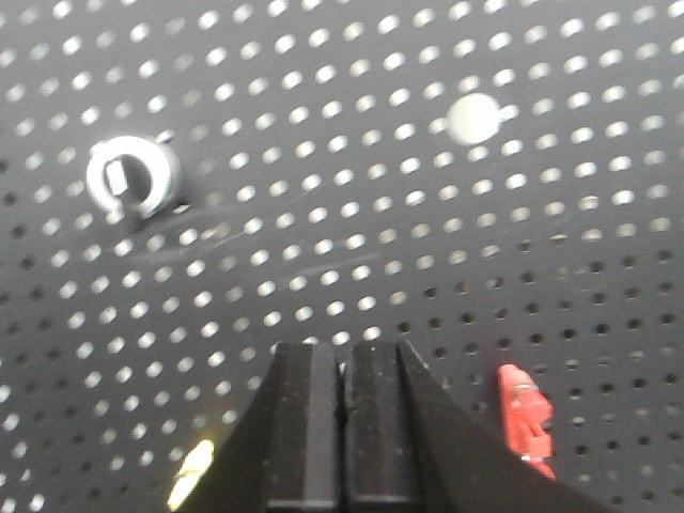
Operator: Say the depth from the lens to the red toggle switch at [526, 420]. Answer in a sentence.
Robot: In camera coordinates, the red toggle switch at [526, 420] has a depth of 0.238 m.
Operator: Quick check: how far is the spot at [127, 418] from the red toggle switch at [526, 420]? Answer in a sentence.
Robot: The distance from the spot at [127, 418] to the red toggle switch at [526, 420] is 0.199 m.
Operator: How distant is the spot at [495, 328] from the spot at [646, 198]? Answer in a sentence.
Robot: Measured point to point, the spot at [646, 198] and the spot at [495, 328] are 0.095 m apart.
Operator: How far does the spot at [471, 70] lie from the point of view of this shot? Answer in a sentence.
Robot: From the lens, the spot at [471, 70] is about 0.250 m away.
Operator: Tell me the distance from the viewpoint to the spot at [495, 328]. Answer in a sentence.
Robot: The distance between the lens and the spot at [495, 328] is 0.267 m.
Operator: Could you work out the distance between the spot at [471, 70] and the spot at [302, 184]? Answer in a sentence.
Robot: In the real scene, the spot at [471, 70] and the spot at [302, 184] are separated by 0.096 m, point to point.
